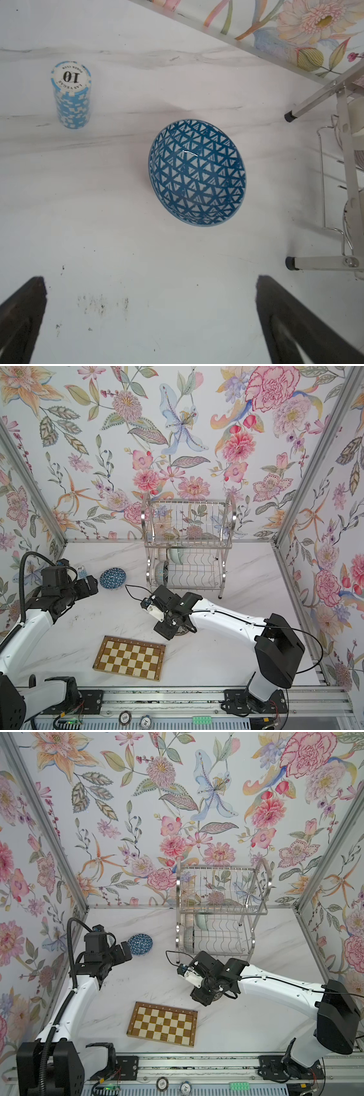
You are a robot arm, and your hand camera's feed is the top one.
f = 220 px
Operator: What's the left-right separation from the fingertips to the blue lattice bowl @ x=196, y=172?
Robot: Right by 63 mm.
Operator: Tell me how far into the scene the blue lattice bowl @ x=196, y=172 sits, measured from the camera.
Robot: ~292 mm.
